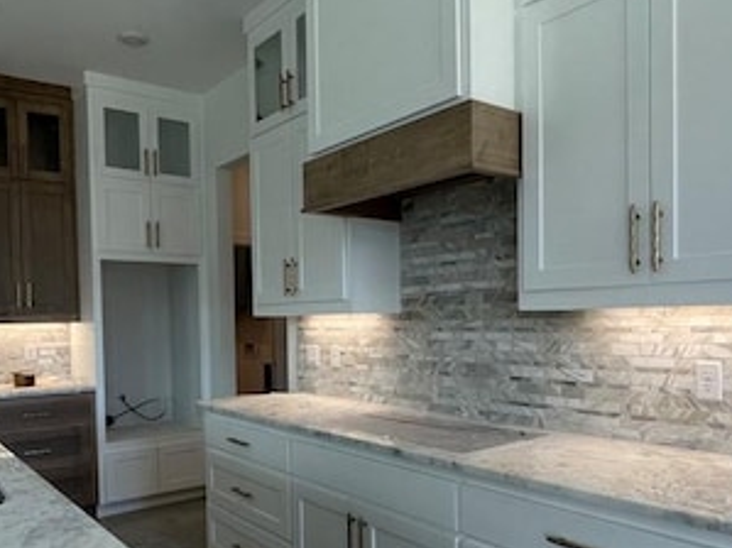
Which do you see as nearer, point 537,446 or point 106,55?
point 537,446

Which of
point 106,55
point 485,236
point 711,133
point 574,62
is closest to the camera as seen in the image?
point 711,133

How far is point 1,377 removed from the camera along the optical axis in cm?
439

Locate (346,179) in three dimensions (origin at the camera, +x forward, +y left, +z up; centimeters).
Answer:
(259, 8, 35)

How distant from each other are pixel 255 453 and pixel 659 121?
2090mm

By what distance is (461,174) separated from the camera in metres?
2.18

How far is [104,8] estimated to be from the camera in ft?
11.4

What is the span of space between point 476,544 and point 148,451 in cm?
311

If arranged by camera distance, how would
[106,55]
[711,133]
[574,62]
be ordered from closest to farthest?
1. [711,133]
2. [574,62]
3. [106,55]

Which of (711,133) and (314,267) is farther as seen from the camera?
(314,267)

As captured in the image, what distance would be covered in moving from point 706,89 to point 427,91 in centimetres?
82

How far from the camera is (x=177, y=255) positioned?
4.61m

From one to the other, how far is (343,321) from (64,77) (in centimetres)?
258

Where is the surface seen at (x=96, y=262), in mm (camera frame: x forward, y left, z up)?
(4228, 1753, 56)

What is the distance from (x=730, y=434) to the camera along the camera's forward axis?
1.91 meters

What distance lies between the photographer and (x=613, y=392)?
7.24 ft

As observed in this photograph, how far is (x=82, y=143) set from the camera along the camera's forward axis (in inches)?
175

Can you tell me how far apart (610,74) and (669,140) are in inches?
11.1

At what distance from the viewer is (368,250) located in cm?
304

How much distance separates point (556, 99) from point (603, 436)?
1108mm

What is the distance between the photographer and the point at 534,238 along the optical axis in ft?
7.01

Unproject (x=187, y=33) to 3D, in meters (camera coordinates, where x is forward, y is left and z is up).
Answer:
(3.78, 1.01, 1.32)

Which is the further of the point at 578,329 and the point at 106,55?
the point at 106,55
